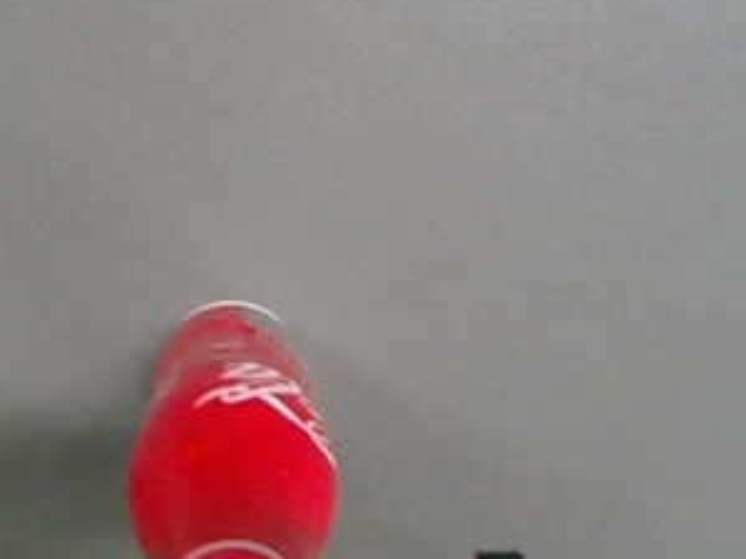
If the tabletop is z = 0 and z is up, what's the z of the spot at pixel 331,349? 0 millimetres
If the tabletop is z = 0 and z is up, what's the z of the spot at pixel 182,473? 133 millimetres
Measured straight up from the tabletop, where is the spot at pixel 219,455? 130 millimetres
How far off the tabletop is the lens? 330 millimetres
